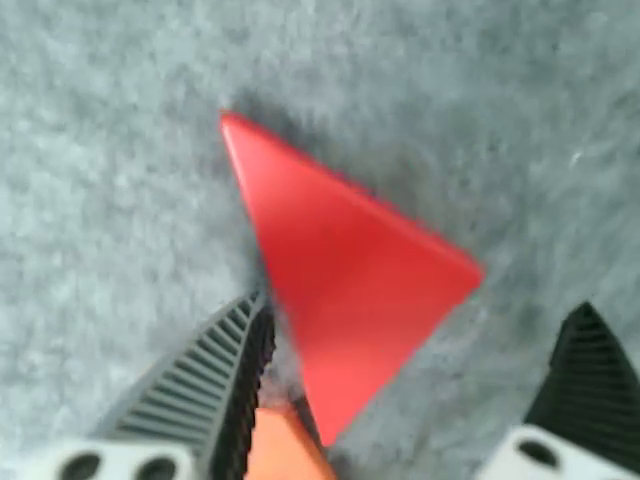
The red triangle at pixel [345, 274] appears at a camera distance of 10.7 cm.
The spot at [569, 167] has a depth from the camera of 10.5 cm.
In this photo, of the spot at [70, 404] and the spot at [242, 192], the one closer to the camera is the spot at [242, 192].
